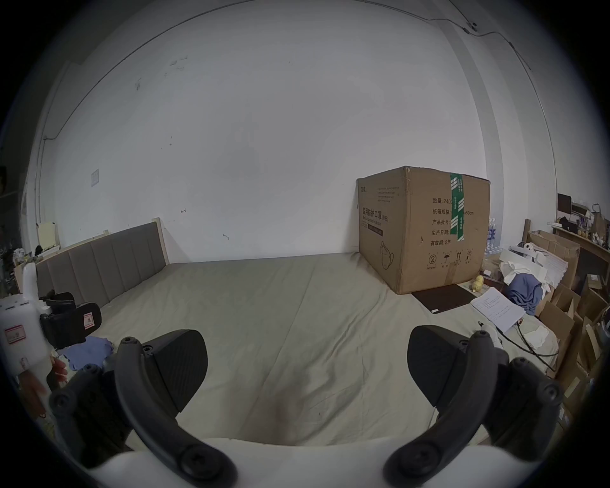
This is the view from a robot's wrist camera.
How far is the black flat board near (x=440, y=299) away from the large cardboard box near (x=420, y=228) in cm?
They're about 29.2 centimetres apart.
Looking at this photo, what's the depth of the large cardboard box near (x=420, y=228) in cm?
Close to 58.0 centimetres.
